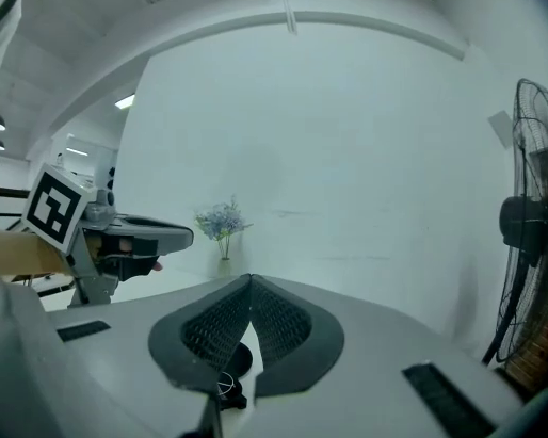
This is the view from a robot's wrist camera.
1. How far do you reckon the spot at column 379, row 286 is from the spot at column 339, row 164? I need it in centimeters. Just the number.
46.6
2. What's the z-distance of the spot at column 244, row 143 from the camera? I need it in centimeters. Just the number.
57.4
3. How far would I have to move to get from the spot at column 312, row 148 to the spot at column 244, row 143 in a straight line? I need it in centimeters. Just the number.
26.2
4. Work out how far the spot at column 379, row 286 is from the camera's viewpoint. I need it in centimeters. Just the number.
53.9
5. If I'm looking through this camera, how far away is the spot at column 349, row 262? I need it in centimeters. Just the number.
54.9
